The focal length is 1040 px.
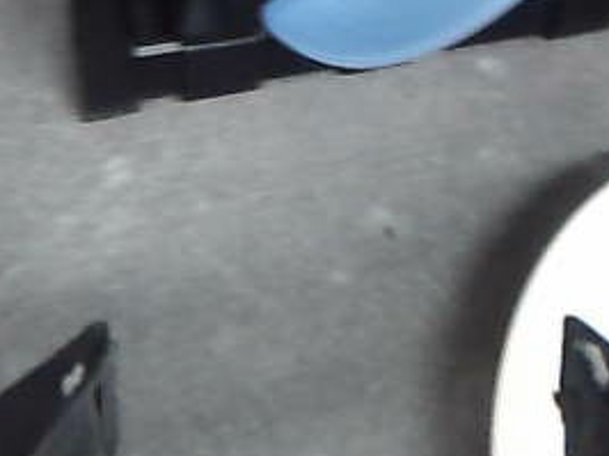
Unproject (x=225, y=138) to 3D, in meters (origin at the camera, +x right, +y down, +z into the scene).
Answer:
(-0.024, -0.027, 0.311)

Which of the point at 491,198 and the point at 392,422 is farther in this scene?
the point at 491,198

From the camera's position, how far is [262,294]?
29.6 centimetres

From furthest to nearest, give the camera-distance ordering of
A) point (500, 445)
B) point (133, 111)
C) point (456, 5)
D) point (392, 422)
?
point (133, 111) → point (392, 422) → point (500, 445) → point (456, 5)

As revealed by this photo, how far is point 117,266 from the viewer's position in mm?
292

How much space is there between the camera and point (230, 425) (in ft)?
0.925

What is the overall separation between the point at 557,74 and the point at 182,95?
0.124 meters

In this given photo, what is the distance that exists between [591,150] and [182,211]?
0.132 metres

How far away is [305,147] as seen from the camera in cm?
31.4

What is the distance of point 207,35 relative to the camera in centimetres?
29.4

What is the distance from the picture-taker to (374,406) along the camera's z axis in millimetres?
290

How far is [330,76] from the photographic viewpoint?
1.065ft

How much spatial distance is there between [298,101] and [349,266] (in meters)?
0.055

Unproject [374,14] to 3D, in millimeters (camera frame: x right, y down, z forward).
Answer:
(19, -57, 274)

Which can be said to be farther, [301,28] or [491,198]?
[491,198]

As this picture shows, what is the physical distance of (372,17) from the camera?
0.274m

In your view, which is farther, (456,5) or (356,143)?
(356,143)

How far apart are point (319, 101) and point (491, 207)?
0.203 feet

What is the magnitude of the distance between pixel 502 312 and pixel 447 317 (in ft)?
0.056

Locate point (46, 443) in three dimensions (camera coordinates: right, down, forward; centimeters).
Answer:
(-2.4, 2.0, 10.1)

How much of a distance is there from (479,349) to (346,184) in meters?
0.061

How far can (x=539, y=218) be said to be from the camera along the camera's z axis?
0.319 m

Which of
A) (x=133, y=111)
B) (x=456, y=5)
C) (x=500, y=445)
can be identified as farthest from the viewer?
(x=133, y=111)
